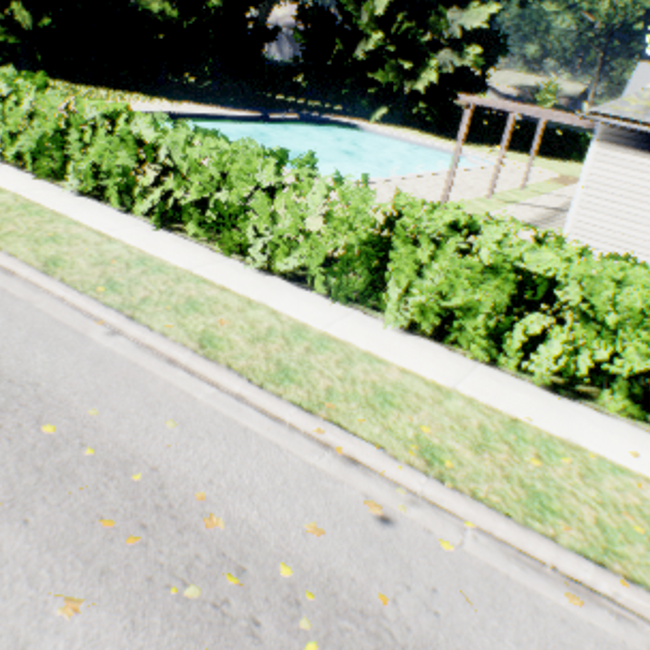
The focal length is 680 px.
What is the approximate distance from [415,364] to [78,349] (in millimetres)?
3991

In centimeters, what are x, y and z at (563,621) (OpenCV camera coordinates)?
(163, 200, 548)

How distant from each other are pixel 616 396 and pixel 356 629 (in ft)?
16.8

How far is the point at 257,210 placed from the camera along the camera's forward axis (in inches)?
403

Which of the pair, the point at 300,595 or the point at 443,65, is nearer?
the point at 300,595

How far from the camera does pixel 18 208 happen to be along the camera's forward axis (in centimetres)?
1044

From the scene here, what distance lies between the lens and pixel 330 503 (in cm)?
595

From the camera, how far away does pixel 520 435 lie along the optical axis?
25.2ft

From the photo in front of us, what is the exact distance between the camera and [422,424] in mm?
7327

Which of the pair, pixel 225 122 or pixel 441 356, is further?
pixel 225 122

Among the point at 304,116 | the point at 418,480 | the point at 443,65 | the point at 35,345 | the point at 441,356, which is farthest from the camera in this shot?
the point at 443,65

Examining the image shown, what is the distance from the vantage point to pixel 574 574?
592cm

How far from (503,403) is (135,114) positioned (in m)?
8.20

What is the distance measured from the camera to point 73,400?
6.25 meters

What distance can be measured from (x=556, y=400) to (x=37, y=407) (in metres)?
5.91

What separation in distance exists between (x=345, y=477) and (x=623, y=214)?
1292 centimetres

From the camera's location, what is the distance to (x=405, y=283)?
9.35 m

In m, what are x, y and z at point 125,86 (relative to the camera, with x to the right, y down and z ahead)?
(-9.97, -11.87, 31.67)

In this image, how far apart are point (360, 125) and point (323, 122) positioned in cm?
235

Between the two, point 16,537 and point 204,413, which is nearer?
point 16,537

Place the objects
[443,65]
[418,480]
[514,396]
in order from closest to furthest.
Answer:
1. [418,480]
2. [514,396]
3. [443,65]

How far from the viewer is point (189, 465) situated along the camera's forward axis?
19.3 ft

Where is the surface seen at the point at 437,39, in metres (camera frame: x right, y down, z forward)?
(6.96, -17.93, 41.14)
